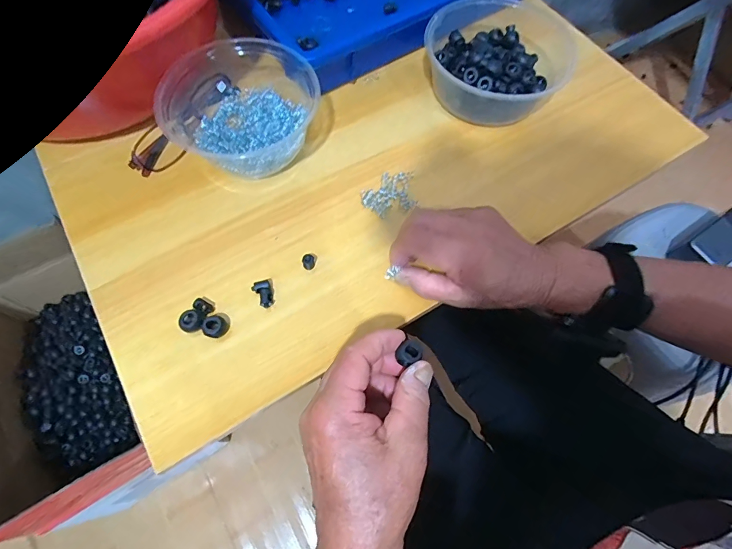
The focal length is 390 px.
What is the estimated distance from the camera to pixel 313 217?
13.84 inches

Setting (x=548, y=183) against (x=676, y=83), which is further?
(x=676, y=83)

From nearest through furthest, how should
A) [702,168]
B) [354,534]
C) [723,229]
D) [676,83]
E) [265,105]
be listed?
1. [354,534]
2. [265,105]
3. [723,229]
4. [702,168]
5. [676,83]

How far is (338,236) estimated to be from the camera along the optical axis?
1.132 feet

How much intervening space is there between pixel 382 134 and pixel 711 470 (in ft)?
1.400

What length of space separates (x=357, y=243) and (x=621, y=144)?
30.2cm

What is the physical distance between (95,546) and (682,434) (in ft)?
2.789

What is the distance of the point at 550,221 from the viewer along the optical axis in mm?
370

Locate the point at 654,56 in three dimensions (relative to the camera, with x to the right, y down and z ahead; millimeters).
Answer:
(889, -673, 1198)

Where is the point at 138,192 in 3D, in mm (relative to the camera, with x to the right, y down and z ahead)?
(-208, -75, 356)

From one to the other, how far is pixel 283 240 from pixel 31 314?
2.075ft

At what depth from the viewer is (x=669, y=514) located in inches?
9.61

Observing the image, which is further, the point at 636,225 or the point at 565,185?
the point at 636,225

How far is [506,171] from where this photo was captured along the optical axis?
0.388 m

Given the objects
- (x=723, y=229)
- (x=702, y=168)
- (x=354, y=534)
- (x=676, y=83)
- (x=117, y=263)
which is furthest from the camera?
(x=676, y=83)

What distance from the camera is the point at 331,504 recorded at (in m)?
0.209

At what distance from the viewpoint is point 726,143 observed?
1048mm

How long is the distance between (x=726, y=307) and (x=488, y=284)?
158 millimetres

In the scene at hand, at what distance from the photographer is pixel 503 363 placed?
425 millimetres

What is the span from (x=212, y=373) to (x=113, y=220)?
16.8cm

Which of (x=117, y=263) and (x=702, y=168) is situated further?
(x=702, y=168)

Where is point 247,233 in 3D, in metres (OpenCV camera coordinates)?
(-0.105, -0.036, 0.344)

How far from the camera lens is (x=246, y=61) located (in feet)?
1.409
